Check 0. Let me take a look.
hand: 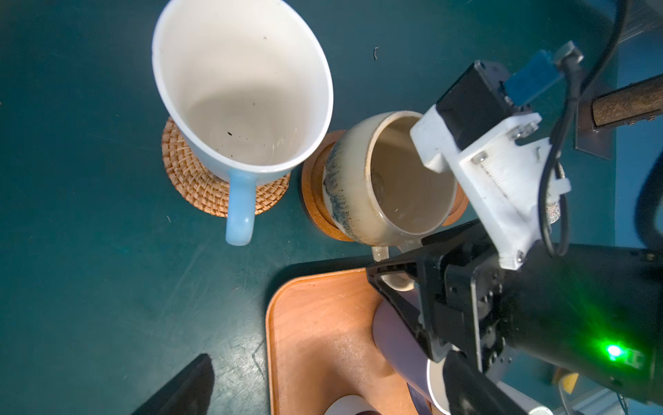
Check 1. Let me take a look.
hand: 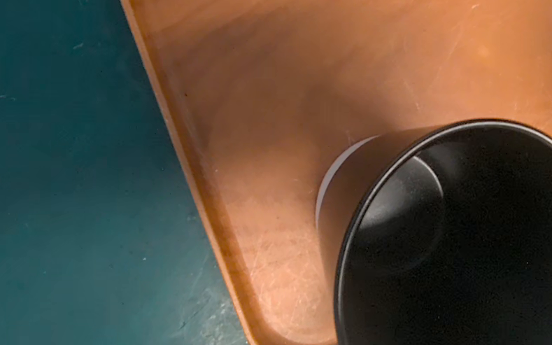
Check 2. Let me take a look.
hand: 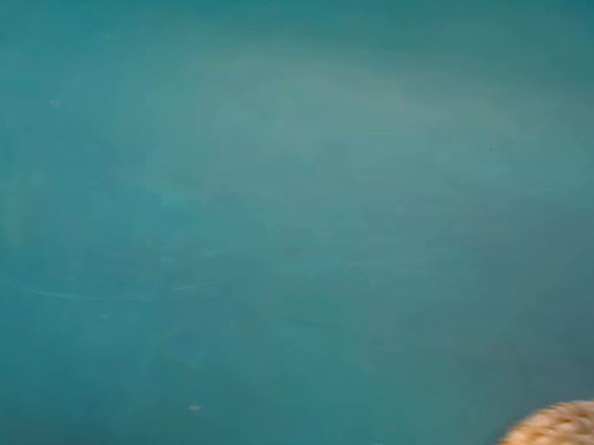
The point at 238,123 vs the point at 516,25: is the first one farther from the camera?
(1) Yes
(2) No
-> 2
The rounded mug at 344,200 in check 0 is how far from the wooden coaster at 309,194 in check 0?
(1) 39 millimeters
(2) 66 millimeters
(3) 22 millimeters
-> 2
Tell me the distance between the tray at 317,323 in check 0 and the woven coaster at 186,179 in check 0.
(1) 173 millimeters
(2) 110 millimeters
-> 1
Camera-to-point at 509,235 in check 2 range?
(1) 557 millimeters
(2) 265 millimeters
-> 2
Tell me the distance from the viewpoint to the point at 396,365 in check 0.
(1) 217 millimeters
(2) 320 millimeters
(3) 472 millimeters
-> 1
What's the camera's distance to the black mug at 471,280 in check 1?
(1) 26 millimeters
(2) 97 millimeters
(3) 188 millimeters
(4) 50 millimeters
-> 3
